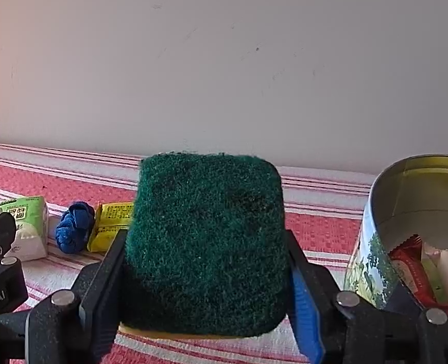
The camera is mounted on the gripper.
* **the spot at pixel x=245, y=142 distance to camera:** 15.1 inches
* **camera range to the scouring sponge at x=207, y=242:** 4.0 inches
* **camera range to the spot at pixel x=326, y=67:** 12.8 inches
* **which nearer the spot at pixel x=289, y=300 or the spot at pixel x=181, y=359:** The spot at pixel x=289, y=300
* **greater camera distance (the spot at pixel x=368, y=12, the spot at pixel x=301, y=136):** The spot at pixel x=301, y=136
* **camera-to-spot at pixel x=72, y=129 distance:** 16.3 inches
